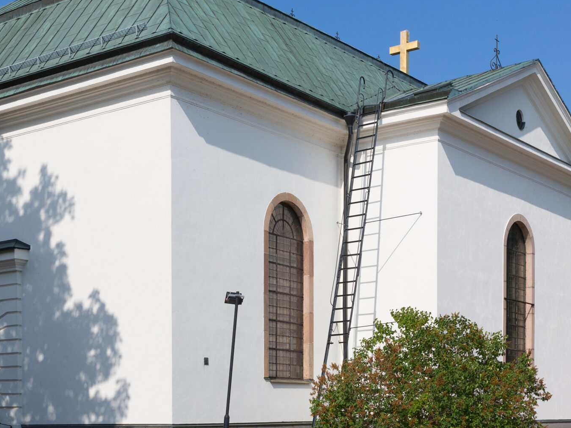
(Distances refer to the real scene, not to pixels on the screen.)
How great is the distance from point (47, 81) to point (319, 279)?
720cm

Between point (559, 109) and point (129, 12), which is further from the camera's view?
point (559, 109)

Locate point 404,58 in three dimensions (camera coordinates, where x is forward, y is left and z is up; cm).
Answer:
(3348, -399, 527)

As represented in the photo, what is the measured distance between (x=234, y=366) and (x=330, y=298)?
12.0 feet

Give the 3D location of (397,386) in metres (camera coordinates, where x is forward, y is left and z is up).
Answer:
(17.63, -1.97, -3.06)

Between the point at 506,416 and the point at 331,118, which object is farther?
the point at 331,118

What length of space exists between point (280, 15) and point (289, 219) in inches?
255

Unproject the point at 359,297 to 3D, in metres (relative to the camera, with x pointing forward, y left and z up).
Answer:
(21.80, -1.61, -1.83)

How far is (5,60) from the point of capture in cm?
2128

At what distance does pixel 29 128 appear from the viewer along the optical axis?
19726mm

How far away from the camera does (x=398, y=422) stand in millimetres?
17246

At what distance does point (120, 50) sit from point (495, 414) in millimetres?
9587

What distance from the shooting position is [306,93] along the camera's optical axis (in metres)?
21.1

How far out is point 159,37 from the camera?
17765mm

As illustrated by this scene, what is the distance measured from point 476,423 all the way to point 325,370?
289cm

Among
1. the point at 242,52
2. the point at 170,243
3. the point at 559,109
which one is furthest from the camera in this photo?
the point at 559,109

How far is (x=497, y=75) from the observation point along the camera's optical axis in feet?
77.9

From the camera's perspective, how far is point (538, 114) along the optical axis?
86.4 ft

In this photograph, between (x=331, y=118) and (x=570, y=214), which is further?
(x=570, y=214)

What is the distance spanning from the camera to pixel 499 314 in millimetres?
23885

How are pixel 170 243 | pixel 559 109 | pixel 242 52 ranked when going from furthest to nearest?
pixel 559 109
pixel 242 52
pixel 170 243

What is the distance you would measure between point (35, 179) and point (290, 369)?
21.7 ft

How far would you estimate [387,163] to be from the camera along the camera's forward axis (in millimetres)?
22093
